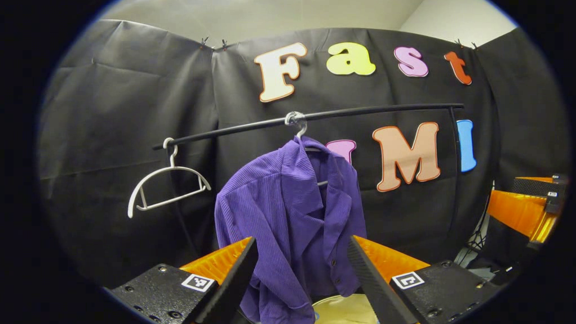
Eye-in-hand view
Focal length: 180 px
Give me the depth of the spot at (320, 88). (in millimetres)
Its depth is about 698 mm.

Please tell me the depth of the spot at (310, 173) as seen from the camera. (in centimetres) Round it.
I'd estimate 32 cm.

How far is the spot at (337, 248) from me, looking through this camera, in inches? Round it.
Looks like 16 in.

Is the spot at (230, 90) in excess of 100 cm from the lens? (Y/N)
N.

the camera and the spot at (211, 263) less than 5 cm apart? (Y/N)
N.

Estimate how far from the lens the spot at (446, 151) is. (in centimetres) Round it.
Roughly 58 cm from the viewpoint.

